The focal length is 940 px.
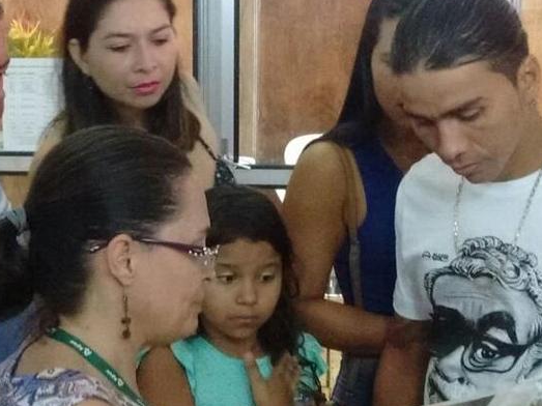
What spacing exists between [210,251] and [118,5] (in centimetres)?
74

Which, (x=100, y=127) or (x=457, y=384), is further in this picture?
(x=457, y=384)

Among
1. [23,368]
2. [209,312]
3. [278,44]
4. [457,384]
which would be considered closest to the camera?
[23,368]

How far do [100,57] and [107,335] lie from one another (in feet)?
2.58

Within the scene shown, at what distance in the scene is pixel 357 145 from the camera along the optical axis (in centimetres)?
165

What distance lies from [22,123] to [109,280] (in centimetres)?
275

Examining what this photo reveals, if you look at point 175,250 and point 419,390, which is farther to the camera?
point 419,390

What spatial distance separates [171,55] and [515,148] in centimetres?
74

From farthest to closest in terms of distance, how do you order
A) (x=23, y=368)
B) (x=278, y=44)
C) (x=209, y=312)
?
(x=278, y=44), (x=209, y=312), (x=23, y=368)

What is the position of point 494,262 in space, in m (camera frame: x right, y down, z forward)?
(0.29, 0.08, 1.22)

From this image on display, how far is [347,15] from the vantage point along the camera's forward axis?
3505 mm

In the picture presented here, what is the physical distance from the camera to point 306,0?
3491mm

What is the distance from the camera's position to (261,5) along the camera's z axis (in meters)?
3.49

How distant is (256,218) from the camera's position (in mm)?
1576

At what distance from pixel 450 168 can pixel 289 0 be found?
2.30 meters

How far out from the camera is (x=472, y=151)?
1194mm

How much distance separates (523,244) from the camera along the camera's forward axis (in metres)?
1.20

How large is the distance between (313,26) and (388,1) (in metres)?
1.93

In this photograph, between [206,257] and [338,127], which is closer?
[206,257]

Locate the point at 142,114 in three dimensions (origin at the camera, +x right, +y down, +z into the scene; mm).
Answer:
(-239, -165, 1739)

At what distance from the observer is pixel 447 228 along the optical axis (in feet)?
4.22

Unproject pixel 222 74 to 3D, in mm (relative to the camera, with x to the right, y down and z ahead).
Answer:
(-182, -481, 3506)

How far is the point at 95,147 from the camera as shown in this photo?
1025mm
